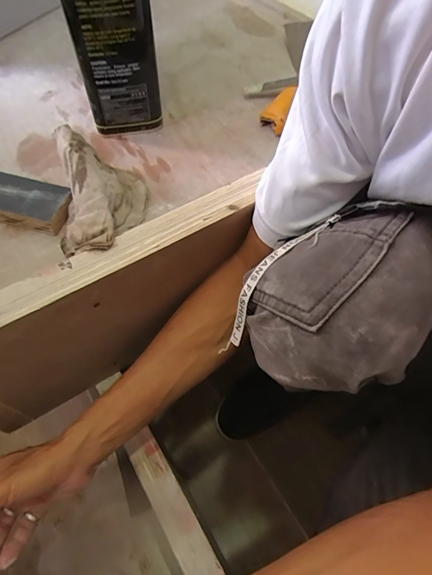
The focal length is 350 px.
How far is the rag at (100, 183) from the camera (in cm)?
36.2
